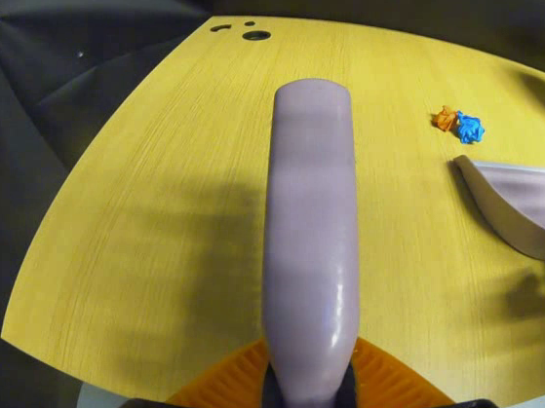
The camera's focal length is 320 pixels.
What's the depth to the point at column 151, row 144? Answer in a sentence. The depth of the point at column 151, row 144 is 0.339 meters.
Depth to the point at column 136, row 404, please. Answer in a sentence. From where the picture was taken, the point at column 136, row 404 is about 0.069 meters away.
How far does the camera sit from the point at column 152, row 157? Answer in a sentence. The point at column 152, row 157 sits 0.326 meters from the camera.
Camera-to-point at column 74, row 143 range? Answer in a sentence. Seen from the camera, the point at column 74, row 143 lies at a depth of 0.550 meters.
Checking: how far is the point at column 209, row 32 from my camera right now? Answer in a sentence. In camera coordinates, the point at column 209, row 32 has a depth of 0.536 meters.
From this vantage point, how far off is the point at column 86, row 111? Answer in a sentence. The camera depth at the point at column 86, row 111 is 0.547 meters.
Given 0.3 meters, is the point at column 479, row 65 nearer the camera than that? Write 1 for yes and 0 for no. 0
